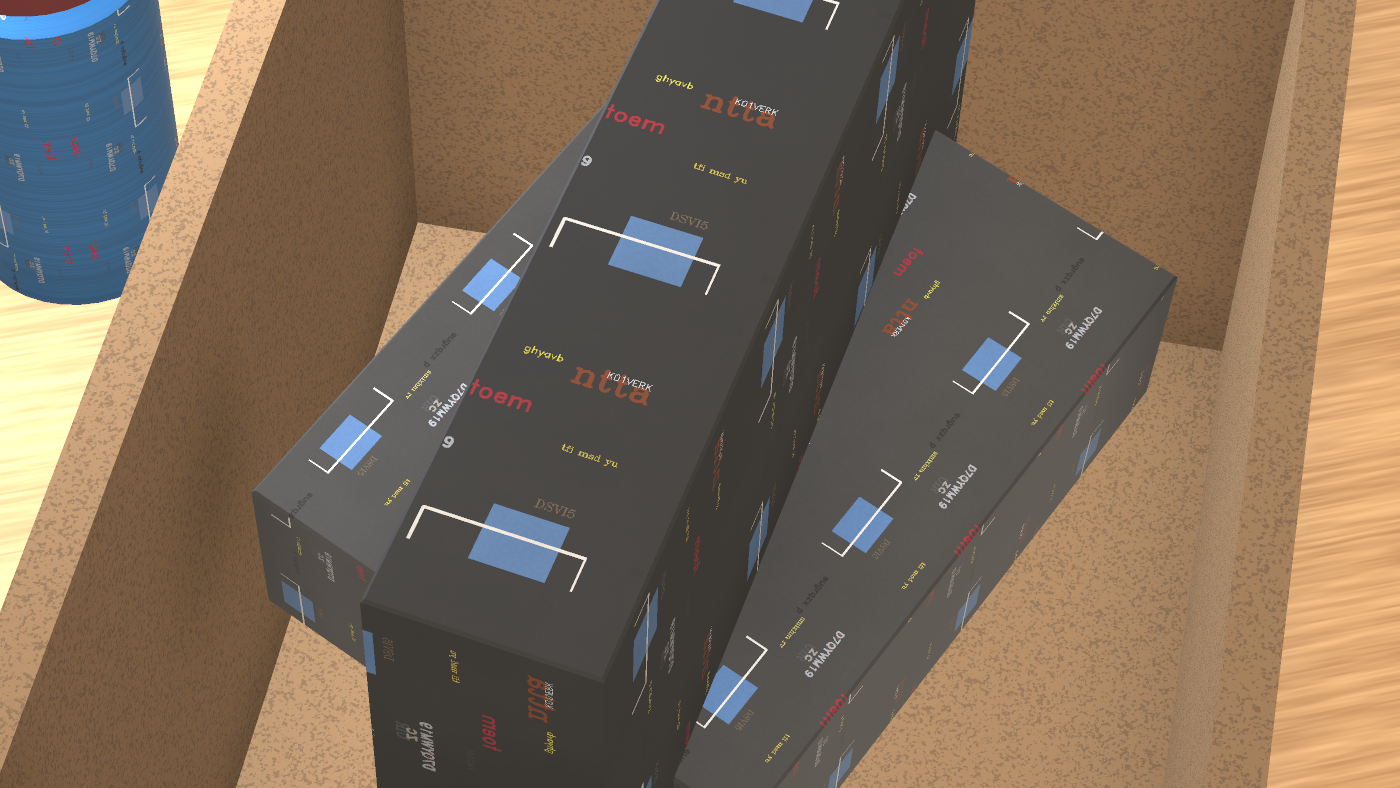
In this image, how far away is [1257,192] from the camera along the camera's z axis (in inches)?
43.92

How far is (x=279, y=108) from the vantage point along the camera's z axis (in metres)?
1.00

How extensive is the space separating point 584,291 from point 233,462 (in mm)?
206

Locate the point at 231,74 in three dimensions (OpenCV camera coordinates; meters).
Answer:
(-0.125, -0.085, 0.971)

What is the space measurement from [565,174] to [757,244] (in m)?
0.17

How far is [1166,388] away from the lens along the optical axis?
3.895 ft

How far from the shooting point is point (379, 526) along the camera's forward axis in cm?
95.1

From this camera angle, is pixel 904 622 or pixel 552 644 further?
pixel 904 622

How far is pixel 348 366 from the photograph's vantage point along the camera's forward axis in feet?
3.77

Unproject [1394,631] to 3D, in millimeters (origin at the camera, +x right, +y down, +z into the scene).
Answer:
(217, 74, 1133)

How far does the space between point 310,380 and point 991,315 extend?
0.23 meters

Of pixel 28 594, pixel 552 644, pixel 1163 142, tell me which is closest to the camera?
pixel 552 644

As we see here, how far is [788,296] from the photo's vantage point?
863 millimetres

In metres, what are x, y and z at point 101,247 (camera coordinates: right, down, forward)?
(-0.194, -0.047, 1.178)

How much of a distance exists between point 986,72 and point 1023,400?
6.83 inches

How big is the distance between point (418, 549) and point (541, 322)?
0.221 ft

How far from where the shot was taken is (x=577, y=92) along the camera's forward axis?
1160 mm

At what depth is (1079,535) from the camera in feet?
3.77

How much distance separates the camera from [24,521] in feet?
3.77

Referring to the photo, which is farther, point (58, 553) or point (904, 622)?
point (904, 622)

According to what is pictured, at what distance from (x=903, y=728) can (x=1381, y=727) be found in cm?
14.7

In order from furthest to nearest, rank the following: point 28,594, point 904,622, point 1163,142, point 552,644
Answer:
point 1163,142 > point 904,622 > point 28,594 > point 552,644
